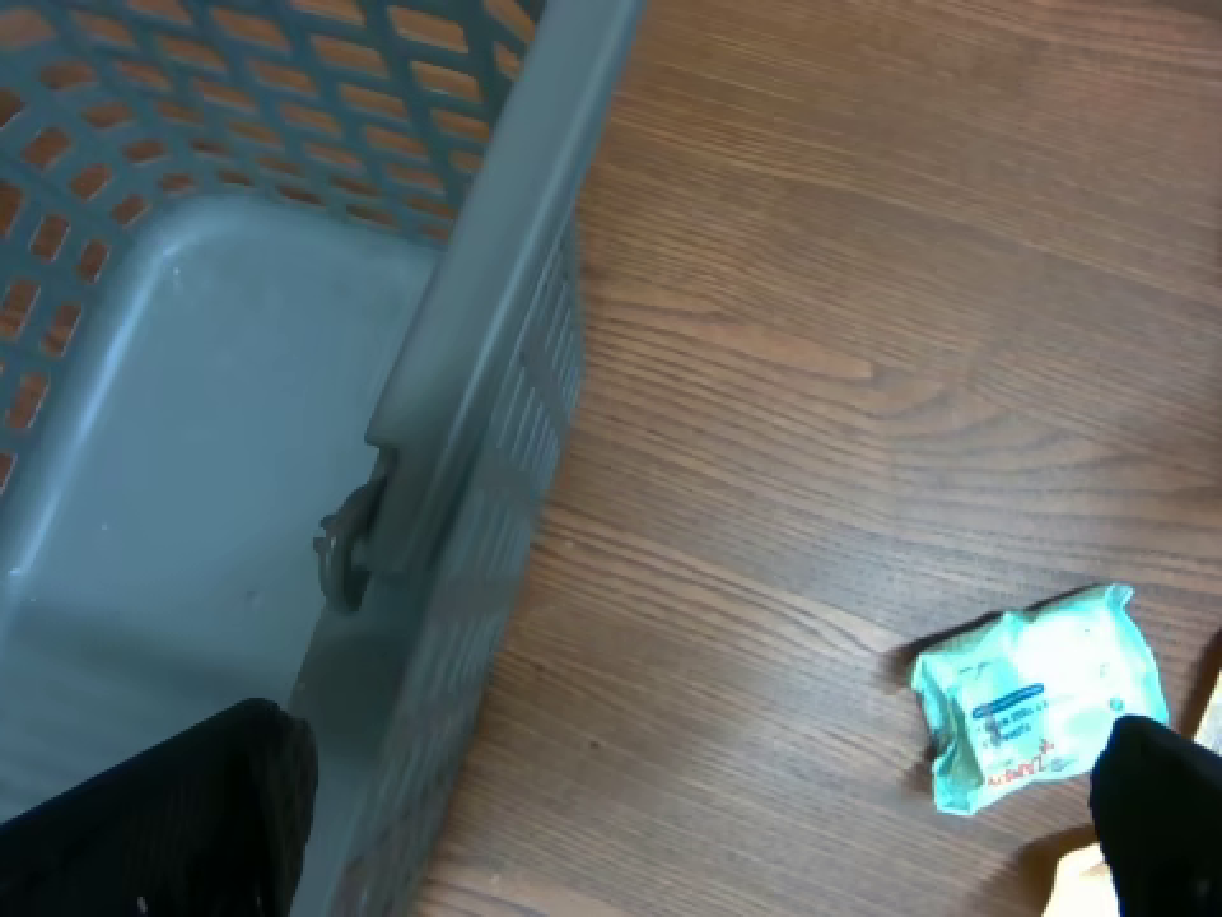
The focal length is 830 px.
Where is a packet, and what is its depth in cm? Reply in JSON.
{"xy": [1029, 683], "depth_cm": 36.6}
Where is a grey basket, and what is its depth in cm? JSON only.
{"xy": [215, 340], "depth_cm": 39.6}
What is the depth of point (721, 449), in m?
0.410
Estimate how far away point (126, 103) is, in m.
0.332
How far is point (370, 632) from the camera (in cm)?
16.1
